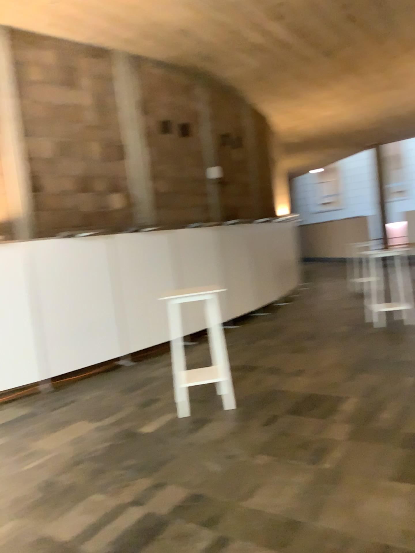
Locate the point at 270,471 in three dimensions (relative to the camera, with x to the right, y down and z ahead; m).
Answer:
(0.44, 1.37, 3.13)

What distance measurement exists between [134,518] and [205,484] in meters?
0.52

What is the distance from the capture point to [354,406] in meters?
4.05

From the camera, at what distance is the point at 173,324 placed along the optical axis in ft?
13.9

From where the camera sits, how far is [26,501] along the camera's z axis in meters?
3.13

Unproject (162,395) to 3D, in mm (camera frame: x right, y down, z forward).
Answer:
(-484, 1363, 4980)

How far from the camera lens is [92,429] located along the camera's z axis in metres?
4.23

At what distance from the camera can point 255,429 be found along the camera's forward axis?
381cm

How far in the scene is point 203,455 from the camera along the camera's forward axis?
3.46m

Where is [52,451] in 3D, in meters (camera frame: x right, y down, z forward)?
(-1.31, 1.54, 3.88)

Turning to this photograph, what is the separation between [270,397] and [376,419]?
106cm

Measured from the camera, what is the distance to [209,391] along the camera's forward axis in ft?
16.1

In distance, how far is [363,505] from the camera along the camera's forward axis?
263 cm

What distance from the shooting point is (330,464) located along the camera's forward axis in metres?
3.12
